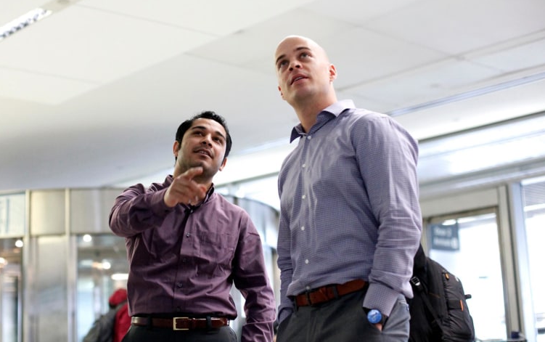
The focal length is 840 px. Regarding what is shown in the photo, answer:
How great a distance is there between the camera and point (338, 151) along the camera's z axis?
2.56 m

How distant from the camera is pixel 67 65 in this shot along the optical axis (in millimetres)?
7055

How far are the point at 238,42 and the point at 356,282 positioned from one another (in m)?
4.88

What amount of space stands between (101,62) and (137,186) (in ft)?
12.6

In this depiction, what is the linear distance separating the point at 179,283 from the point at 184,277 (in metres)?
0.03

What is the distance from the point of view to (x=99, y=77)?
7.43 metres

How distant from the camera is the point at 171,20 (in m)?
6.18

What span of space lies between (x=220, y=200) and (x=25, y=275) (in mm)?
7183

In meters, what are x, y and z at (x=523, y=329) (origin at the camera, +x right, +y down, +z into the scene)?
(3.59, 2.26, 12.00)

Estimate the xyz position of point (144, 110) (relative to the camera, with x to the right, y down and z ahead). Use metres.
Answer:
(-1.37, -0.64, 8.96)

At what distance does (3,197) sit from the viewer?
1035cm

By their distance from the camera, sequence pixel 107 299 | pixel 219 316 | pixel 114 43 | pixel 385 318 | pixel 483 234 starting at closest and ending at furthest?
1. pixel 385 318
2. pixel 219 316
3. pixel 114 43
4. pixel 107 299
5. pixel 483 234

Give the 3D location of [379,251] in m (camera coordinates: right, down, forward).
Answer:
(0.30, 0.22, 2.31)

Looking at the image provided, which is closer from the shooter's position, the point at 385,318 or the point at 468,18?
the point at 385,318

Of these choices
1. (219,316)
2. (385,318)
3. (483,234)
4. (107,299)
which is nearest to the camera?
(385,318)

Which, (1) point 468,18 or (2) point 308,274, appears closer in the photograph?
(2) point 308,274

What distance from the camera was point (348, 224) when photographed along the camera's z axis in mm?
2453

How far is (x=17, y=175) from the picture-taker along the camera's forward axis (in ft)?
39.5

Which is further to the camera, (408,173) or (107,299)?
(107,299)

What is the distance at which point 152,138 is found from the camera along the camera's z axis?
1021 centimetres

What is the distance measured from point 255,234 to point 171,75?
14.5 feet

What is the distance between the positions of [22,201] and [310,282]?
8.41 meters

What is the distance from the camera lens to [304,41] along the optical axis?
110 inches
